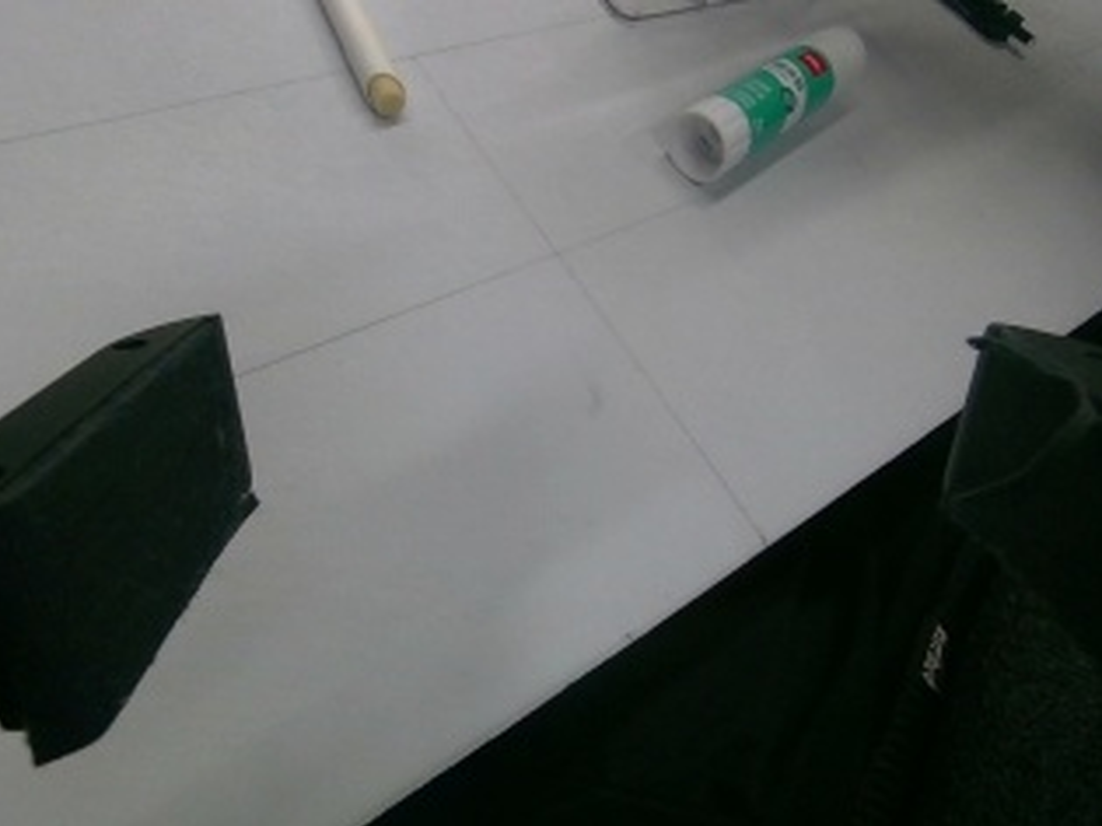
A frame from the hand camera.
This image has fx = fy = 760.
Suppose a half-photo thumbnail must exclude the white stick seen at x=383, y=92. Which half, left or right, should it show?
right

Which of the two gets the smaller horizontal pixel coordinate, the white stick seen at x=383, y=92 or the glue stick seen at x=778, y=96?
the white stick

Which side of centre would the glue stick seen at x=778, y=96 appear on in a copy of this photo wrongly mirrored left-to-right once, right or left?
left

